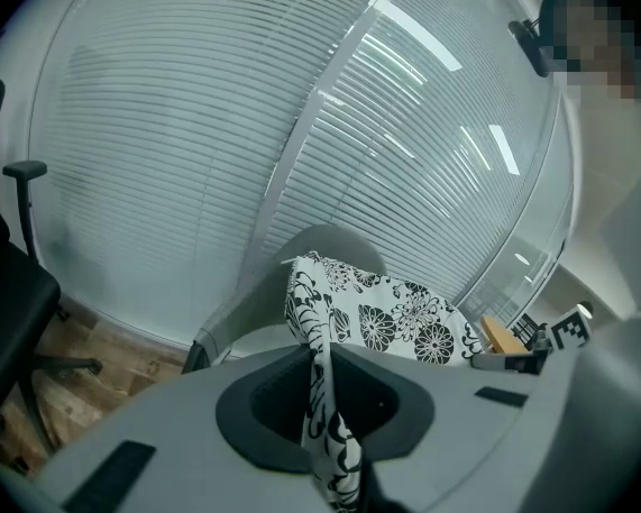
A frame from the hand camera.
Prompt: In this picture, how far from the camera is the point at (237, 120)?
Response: 28.5cm

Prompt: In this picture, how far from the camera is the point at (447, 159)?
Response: 41.6cm

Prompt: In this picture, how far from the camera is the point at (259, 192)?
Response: 37.1cm

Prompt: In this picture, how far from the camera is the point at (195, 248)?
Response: 38.5cm

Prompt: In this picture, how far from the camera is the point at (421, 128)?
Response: 35.5cm

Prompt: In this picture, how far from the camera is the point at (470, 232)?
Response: 56.0cm

